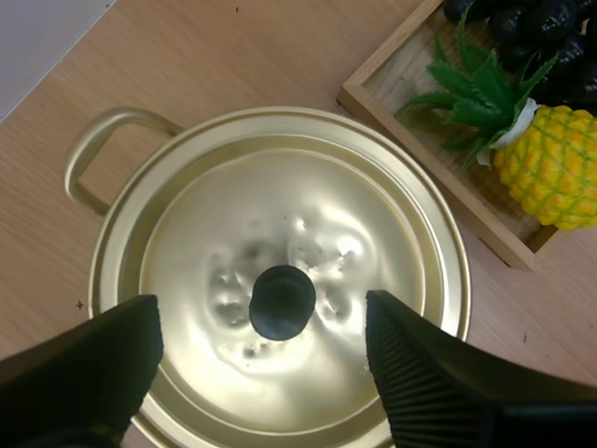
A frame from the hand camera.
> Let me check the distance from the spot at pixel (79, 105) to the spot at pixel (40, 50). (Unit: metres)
0.035 metres
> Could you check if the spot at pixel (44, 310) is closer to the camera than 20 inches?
yes
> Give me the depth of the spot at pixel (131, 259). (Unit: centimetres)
16.4 centimetres
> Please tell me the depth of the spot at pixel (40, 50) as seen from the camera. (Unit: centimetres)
21.6 centimetres
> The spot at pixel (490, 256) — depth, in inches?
9.5 inches
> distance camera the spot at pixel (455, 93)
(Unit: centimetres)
18.8 centimetres
